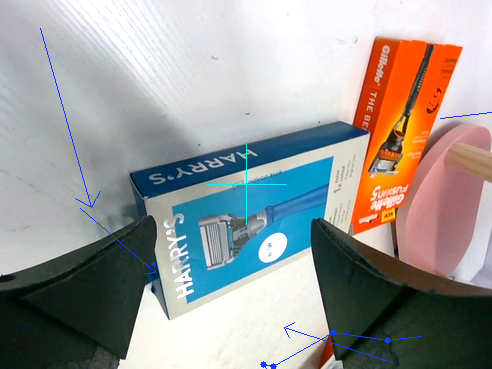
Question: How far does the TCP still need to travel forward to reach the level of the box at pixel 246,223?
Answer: 39 mm

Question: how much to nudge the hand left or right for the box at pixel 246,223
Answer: 6 mm right

